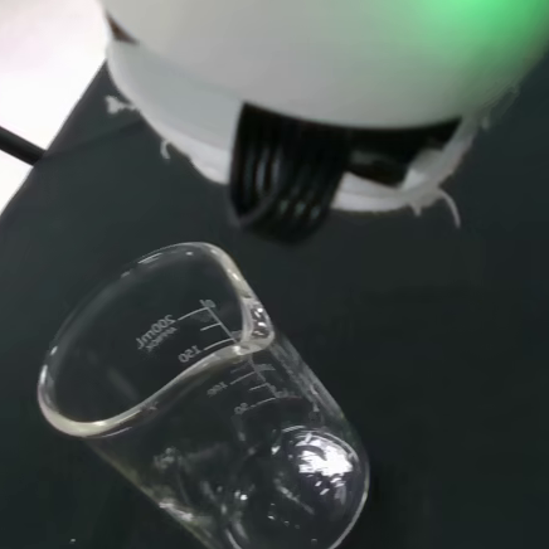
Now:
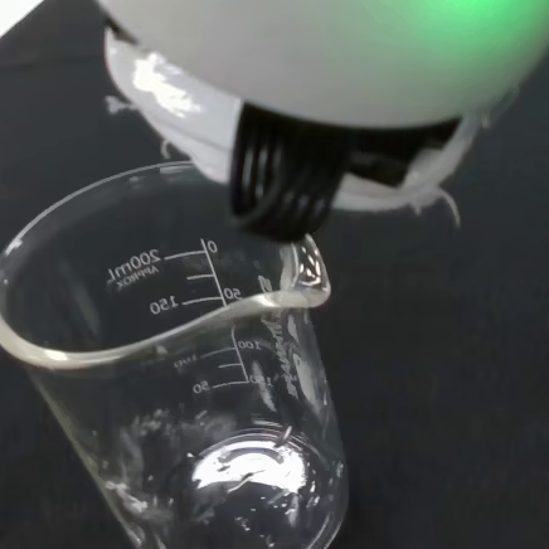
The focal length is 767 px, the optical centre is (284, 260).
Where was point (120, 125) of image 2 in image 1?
[169, 181]
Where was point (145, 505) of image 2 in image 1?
[191, 515]
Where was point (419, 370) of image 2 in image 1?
[425, 354]
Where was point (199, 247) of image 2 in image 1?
[201, 306]
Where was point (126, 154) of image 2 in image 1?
[177, 207]
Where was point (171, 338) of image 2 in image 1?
[156, 400]
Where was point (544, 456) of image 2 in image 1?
[528, 410]
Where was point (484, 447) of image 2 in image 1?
[479, 412]
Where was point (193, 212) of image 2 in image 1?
[184, 283]
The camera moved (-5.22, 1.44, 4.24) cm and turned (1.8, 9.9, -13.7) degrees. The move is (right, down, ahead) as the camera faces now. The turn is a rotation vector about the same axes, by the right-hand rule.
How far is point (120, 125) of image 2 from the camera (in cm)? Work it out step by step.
Match in image 1: (169, 181)
Lens distortion: small
Corrected for the turn = (169, 181) rotated by (-1.8, -9.9, 13.7) degrees = (51, 160)
Shift in x = 51 − 120 = -69 px
Pixels from centre = 51 − 284 = -233 px
Depth = (focal length × move right − pixels from centre × move ahead) ÷ shift = (767 × (-5.22) − (-233) × 4.24) ÷ (-69) = (-4003.74 − (-987.92)) ÷ (-69) = -3015.82 ÷ (-69) = 43.7 cm
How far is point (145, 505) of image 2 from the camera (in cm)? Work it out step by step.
Match in image 1: (191, 515)
Lens distortion: small
Corrected for the turn = (191, 515) rotated by (-1.8, -9.9, 13.7) degrees = (-13, 506)
Shift in x = -13 − 145 = -158 px
Pixels from centre = -13 − 284 = -297 px
Depth = (focal length × move right − pixels from centre × move ahead) ÷ shift = (767 × (-5.22) − (-297) × 4.24) ÷ (-158) = (-4003.74 − (-1259.28)) ÷ (-158) = -2744.46 ÷ (-158) = 17.4 cm
